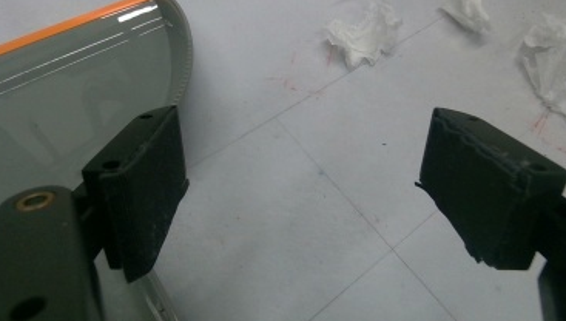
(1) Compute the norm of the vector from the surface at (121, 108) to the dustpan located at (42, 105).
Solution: 45 mm
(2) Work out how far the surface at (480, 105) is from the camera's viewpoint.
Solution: 198 mm
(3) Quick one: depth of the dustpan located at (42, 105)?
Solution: 191 mm
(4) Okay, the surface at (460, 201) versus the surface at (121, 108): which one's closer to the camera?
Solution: the surface at (460, 201)
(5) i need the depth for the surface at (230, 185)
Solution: 171 mm
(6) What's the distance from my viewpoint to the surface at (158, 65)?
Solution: 207 mm
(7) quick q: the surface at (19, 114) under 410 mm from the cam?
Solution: yes
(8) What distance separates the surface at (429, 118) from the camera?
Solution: 193 mm
